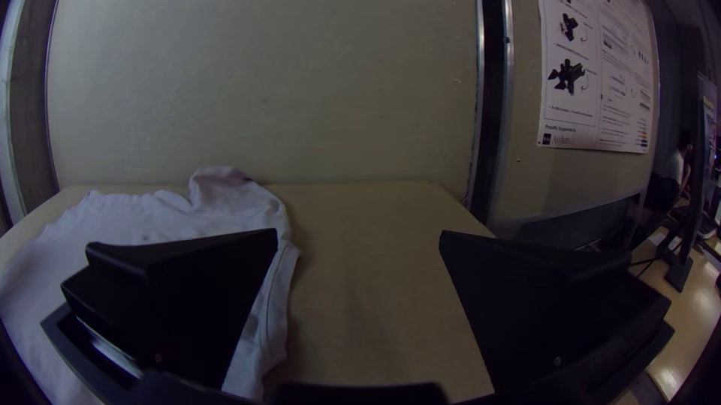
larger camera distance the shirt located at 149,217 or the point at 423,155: the point at 423,155
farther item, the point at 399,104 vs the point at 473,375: the point at 399,104
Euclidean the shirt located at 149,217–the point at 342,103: 0.46 meters
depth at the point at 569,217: 0.72 meters
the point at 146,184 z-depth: 0.53 meters
